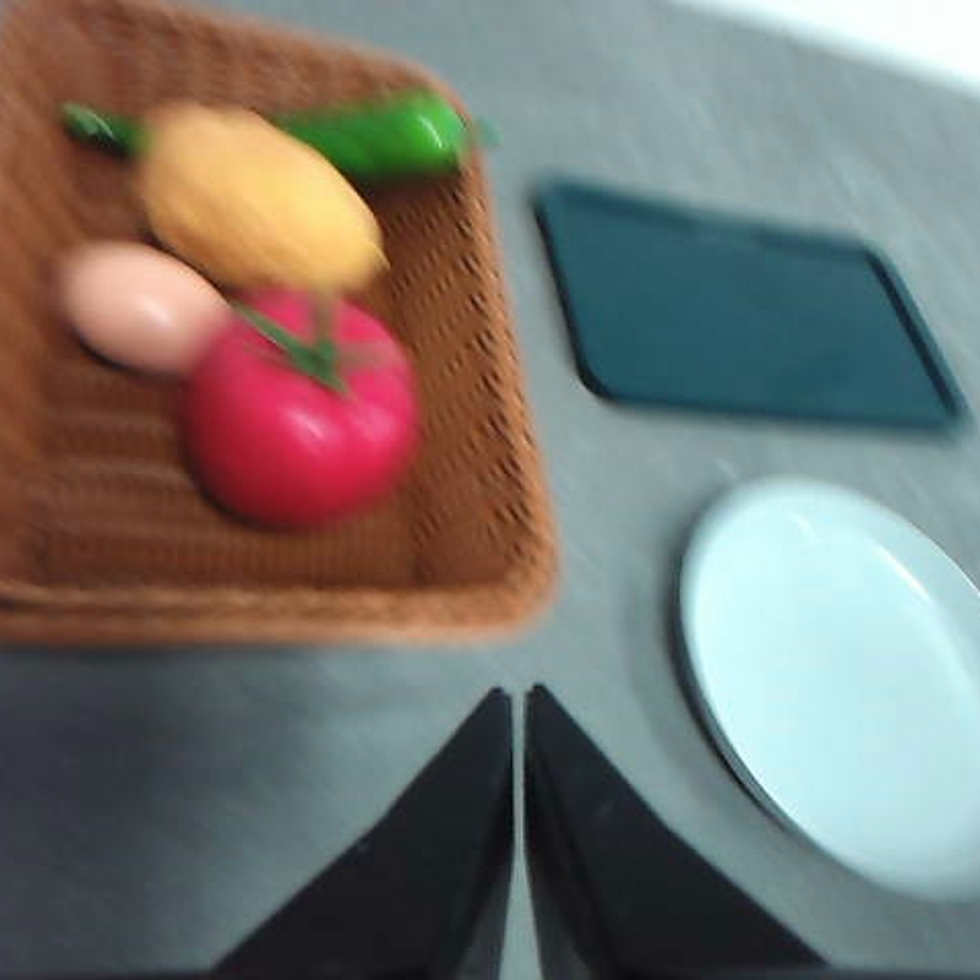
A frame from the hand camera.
left or right of the jaws: the orange round fruit
left

Where do I need to move, side to side and up and down, to be pointing at the green chili pepper? Round it.
left 7 centimetres / up 7 centimetres

What's the forward offset of the woven brown basket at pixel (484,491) from the fingertips along the tool axis? Round it.
21 centimetres

How far does the glossy red tomato sit to either side of the jaws? Round it.
left 7 centimetres

Estimate how much forward motion is left before the fingertips draw even with the white plate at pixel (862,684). Round it.
26 centimetres

Compute the lateral displacement of the white plate from the center of the fingertips. Round it.
right 15 centimetres

